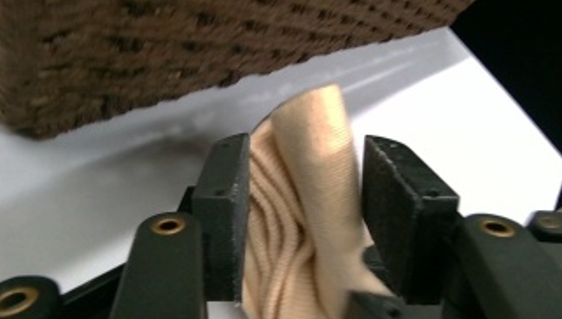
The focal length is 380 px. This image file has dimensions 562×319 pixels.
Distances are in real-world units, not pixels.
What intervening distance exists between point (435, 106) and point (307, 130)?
0.212 meters

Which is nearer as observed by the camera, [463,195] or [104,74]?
[104,74]

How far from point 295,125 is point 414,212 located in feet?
0.117

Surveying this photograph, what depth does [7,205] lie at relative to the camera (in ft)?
0.329

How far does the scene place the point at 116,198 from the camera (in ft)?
0.387

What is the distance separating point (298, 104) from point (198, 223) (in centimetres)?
4.0

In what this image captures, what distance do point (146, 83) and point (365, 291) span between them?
9.4 centimetres

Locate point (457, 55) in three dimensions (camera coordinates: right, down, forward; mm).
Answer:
(159, -94, 345)

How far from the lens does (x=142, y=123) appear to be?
137 millimetres

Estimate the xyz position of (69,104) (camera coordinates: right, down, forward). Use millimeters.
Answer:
(-63, -16, 109)

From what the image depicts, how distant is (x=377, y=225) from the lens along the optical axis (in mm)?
88

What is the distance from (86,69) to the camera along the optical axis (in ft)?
0.340

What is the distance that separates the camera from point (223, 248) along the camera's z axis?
7.0 cm

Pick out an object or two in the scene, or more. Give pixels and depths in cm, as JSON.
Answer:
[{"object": "brown basket", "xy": [161, 30], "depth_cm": 11.0}, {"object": "cloth", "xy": [293, 214], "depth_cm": 10.0}]

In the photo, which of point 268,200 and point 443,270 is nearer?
point 443,270

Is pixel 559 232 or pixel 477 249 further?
pixel 559 232

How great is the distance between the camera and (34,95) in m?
0.098

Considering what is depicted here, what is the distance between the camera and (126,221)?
0.116m
